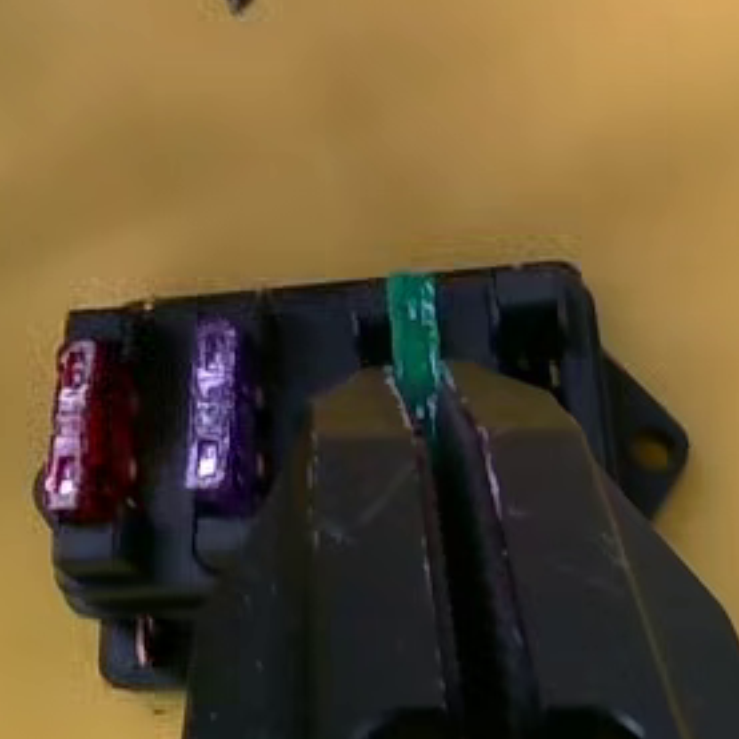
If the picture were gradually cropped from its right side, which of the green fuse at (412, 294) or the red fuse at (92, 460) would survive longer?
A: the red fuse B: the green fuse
A: the red fuse
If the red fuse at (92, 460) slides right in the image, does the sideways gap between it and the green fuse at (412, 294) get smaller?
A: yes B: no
A: yes
